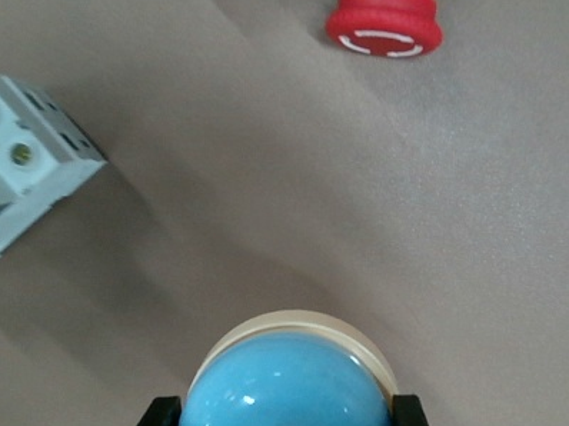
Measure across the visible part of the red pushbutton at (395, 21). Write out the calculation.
Real size ≈ 3.3 cm
Edge pixels: (333, 13), (440, 28)
Apparent size = sqrt((440 - 333)^2 + (28 - 13)^2) = 108 px
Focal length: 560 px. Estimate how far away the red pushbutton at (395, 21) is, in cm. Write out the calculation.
Distance from the camera = focal length * real size / apparent size = 560 * 3.3 / 108 = 17.1 cm
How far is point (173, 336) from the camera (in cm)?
21.5
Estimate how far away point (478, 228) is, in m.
0.21
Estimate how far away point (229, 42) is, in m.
0.20
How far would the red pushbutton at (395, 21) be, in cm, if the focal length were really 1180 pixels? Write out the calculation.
Distance from the camera = focal length * real size / apparent size = 1180 * 3.3 / 108 = 36.1 cm
